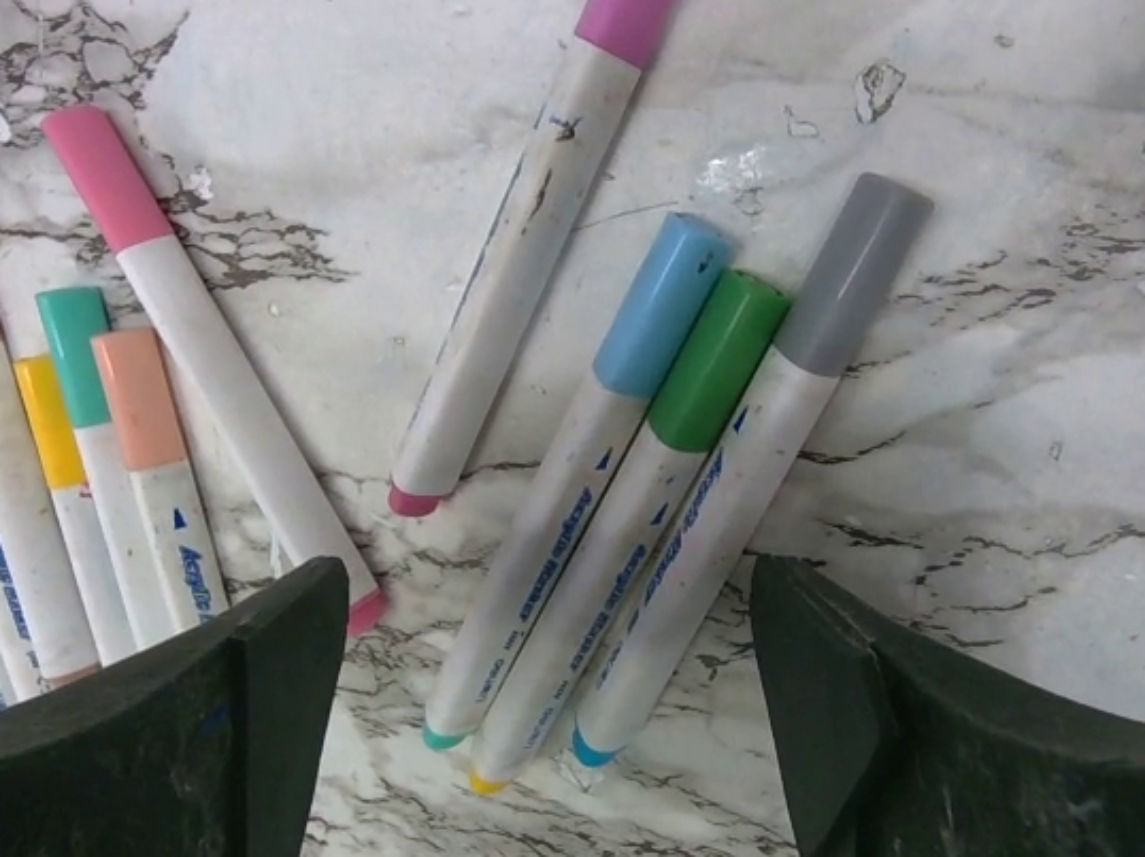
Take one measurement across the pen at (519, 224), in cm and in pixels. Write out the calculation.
Physical span ~ 1.3 cm
Endpoints: (496, 214), (564, 243)
Apparent span = sqrt((564 - 496)**2 + (243 - 214)**2) = 74 px
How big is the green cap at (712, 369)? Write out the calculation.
Physical span ~ 3.2 cm
Endpoints: (670, 447), (761, 281)
Apparent span = sqrt((761 - 670)**2 + (447 - 281)**2) = 189 px
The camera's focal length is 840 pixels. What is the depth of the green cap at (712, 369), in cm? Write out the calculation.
Distance from the camera = focal length * physical span / apparent span = 840 * 3.2 / 189 = 14.2 cm
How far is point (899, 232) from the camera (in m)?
0.128
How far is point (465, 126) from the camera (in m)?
0.150
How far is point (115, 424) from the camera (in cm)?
18.4
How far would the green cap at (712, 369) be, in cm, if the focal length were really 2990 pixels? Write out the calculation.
Distance from the camera = focal length * physical span / apparent span = 2990 * 3.2 / 189 = 50.6 cm
